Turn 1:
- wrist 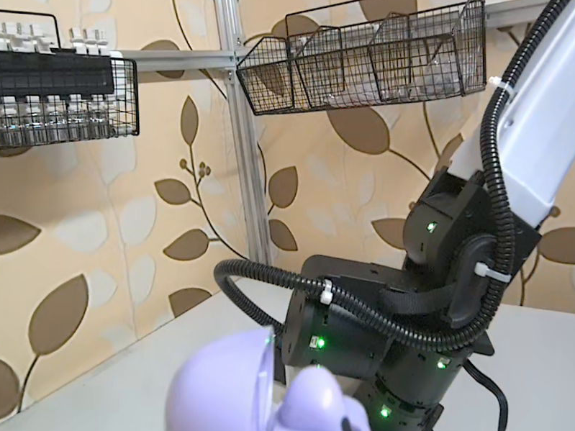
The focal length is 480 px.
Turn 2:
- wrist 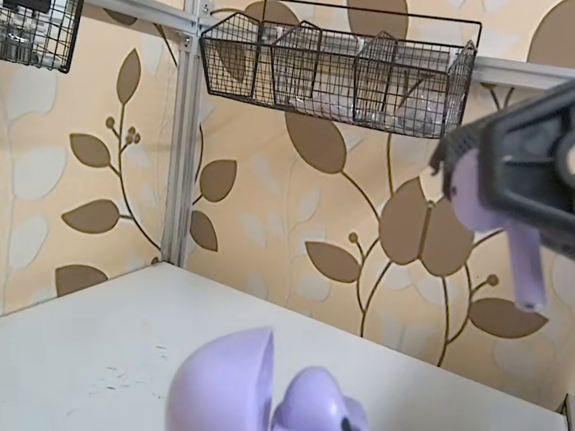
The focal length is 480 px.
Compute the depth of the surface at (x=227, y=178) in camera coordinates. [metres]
0.917
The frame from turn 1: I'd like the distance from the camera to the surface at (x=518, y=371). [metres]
0.564
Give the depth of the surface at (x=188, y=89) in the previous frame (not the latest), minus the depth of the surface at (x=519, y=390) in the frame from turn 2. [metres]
0.210
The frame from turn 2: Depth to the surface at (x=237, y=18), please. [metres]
0.846
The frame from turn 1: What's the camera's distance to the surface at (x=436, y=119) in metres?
0.789
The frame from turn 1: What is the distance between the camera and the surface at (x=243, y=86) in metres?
0.947
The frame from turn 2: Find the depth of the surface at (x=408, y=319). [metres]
0.778
